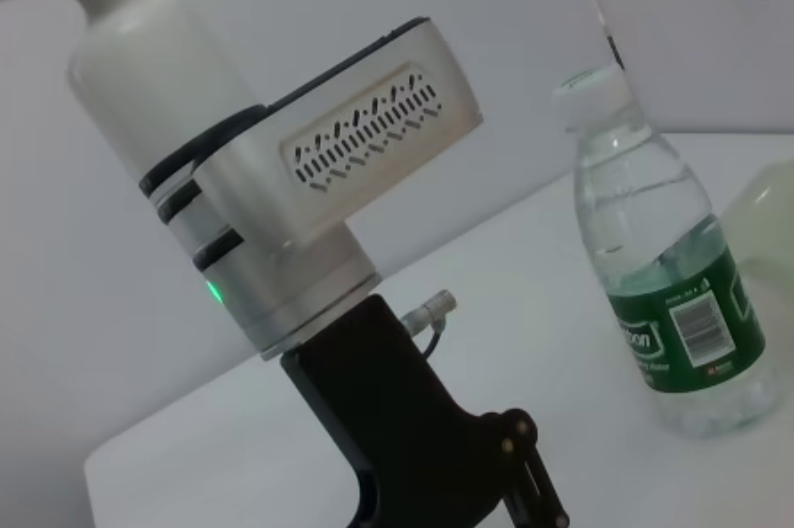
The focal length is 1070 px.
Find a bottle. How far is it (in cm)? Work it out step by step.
Position in the image: (648, 223)
Edges: (588, 73), (730, 428)
Size in the image = sqrt((730 - 588)**2 + (428 - 73)**2) = 382 px
Physical size ~ 17.8 cm
Distance from the camera = focal length * physical size / size in the image = 1070 * 17.8 / 382 = 49.9 cm
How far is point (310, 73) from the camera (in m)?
0.946
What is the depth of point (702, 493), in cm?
47.5
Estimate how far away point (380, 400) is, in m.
0.394
